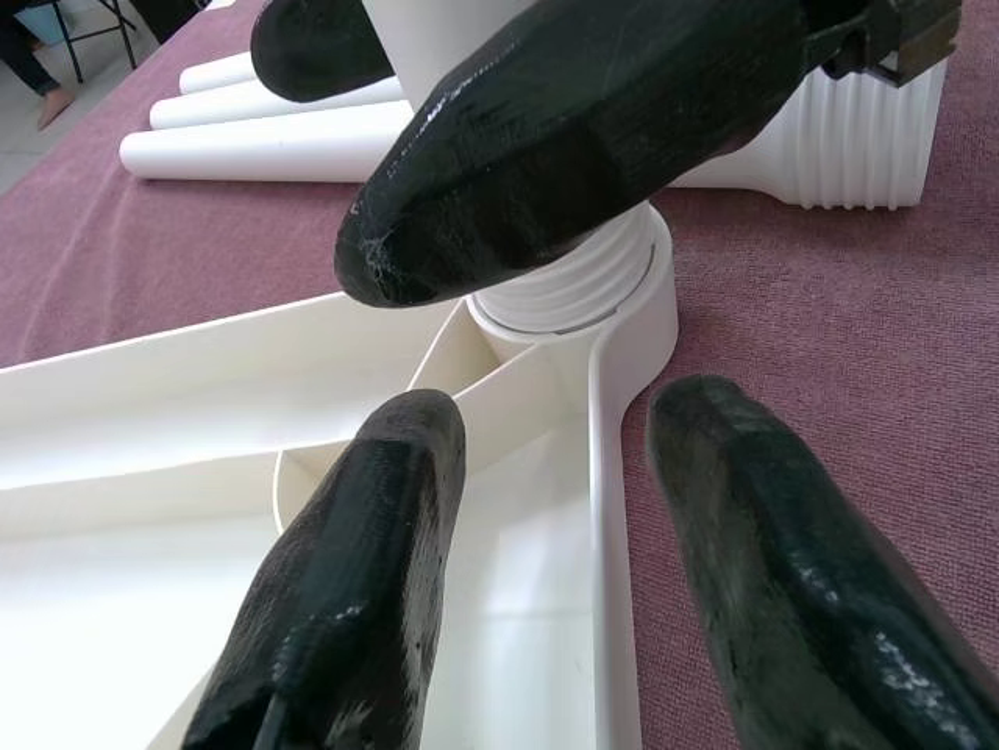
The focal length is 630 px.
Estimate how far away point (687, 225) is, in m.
0.184
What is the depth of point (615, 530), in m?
0.122
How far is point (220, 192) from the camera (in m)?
0.300
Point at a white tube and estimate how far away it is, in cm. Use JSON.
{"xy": [337, 144], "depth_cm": 25.2}
